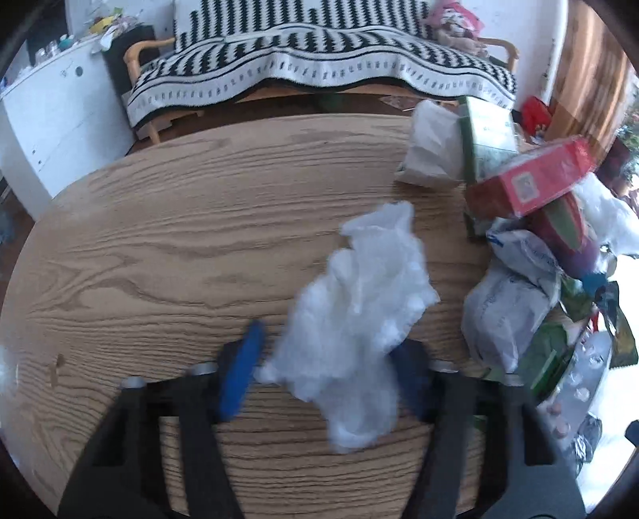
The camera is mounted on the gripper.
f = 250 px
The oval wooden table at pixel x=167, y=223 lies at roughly 17.3 centimetres from the camera.
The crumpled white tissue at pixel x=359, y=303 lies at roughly 11.1 centimetres from the camera.
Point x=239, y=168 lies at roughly 20.4 centimetres from the camera.
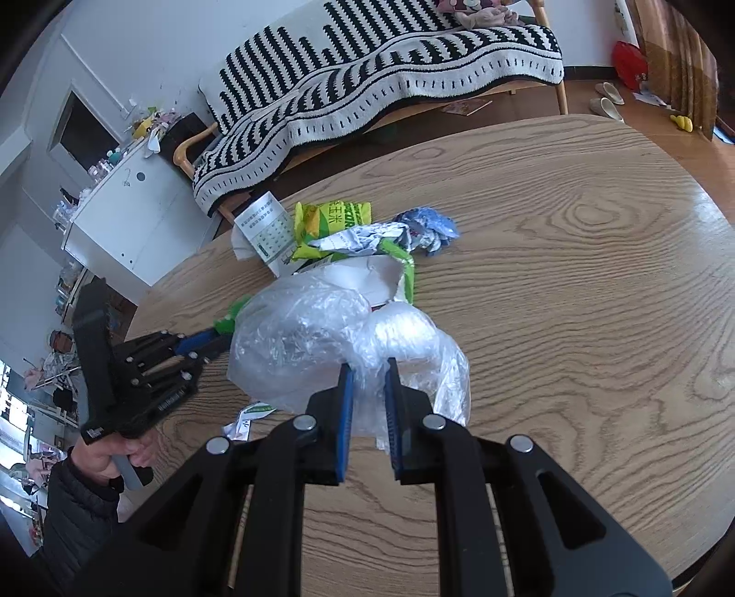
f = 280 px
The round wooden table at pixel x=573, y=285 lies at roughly 16.9 centimetres from the camera.
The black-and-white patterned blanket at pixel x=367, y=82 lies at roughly 73.0 centimetres from the camera.
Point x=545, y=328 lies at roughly 16.6 centimetres from the camera.
